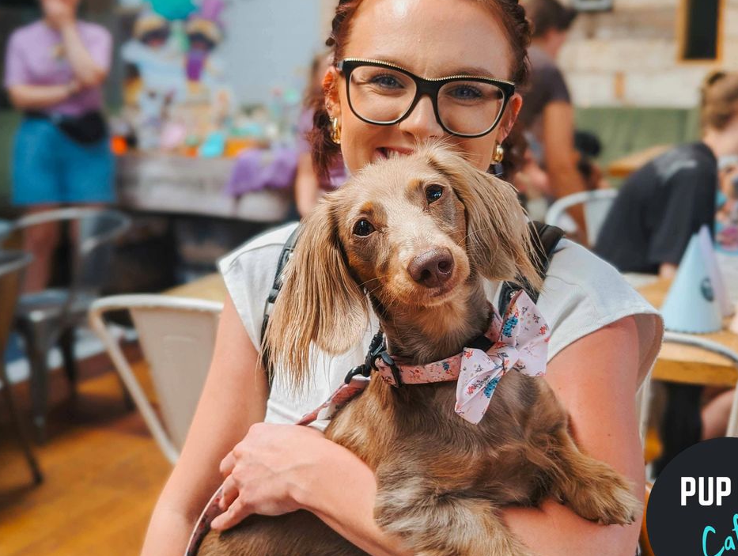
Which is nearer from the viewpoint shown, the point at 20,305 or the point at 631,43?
the point at 20,305

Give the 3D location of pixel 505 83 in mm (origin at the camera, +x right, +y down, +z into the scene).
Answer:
(149, -213, 920)

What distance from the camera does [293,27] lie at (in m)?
5.23

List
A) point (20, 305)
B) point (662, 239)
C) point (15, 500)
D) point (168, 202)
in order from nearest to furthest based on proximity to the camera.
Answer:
point (662, 239), point (15, 500), point (20, 305), point (168, 202)

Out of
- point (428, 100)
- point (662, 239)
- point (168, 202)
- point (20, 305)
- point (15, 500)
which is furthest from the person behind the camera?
point (168, 202)

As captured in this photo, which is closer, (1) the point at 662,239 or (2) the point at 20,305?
(1) the point at 662,239

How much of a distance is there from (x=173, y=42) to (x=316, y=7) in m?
0.99

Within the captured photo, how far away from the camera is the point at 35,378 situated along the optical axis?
366 centimetres

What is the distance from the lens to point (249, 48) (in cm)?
535

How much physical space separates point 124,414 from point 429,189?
3.46 metres

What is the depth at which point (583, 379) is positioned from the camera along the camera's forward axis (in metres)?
0.89

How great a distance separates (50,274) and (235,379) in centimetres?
421

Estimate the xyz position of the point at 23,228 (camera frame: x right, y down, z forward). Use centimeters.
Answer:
(-180, -26, 432)

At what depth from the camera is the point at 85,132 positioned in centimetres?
457

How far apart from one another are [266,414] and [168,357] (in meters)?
0.86

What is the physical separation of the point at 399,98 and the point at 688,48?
4.75 meters

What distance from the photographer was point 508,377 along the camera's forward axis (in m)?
0.80

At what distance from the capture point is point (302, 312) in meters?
0.77

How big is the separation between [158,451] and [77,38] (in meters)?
2.40

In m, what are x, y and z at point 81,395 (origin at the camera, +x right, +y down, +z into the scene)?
(-1.43, 0.59, 4.17)

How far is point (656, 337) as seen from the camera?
1.00 m

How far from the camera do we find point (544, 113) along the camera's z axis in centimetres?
336
